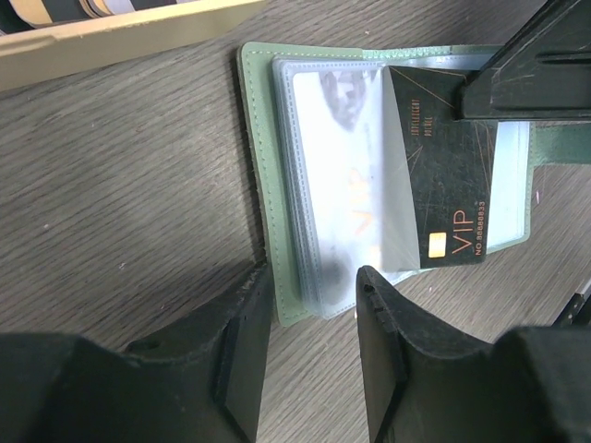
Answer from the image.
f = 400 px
The distance from the camera to the sage-green card holder @ (259, 157) is 14.3 centimetres.
Going straight from the sage-green card holder @ (259, 157) to the black VIP credit card @ (443, 189) covers 8.1 centimetres.
Seen from the camera, of pixel (375, 284) and the black VIP credit card @ (443, 189) the further one is the black VIP credit card @ (443, 189).
The depth at pixel (363, 413) is 18.6 centimetres.
From the lens, pixel (102, 258) is about 12.4 centimetres away.
